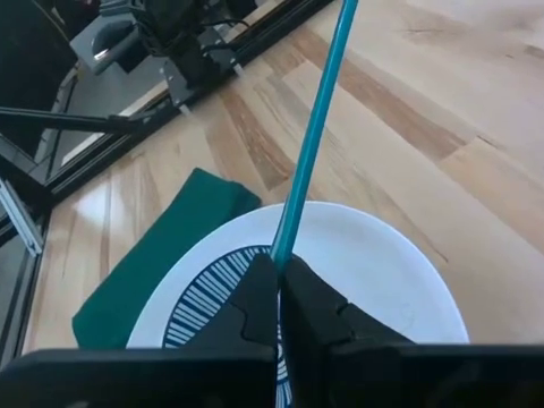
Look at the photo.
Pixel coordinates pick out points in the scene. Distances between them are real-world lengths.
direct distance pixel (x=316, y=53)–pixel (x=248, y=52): 13.3 cm.
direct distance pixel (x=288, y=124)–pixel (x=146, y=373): 42.7 cm.
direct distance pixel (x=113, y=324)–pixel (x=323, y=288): 33.2 cm.
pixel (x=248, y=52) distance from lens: 59.3 cm.
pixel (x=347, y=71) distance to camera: 45.3 cm.
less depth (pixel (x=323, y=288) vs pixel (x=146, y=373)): Pixel (x=146, y=373).
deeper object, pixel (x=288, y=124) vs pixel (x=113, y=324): Pixel (x=288, y=124).
